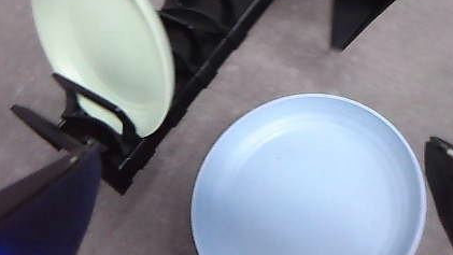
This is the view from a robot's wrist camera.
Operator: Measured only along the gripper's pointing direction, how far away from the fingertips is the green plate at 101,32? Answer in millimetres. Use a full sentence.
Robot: Depth-wise, along the approach, the green plate at 101,32 lies in front of the fingers by 359 mm.
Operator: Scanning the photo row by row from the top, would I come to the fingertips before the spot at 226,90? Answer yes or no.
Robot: No.
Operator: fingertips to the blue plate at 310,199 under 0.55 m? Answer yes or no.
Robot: yes
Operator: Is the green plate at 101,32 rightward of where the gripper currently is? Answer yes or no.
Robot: no
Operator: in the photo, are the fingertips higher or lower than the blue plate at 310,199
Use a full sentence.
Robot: In the photo, the fingertips appear higher than the blue plate at 310,199.
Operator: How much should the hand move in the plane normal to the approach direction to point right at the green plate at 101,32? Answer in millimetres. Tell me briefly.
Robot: It's 165 mm to the left and 78 mm down.
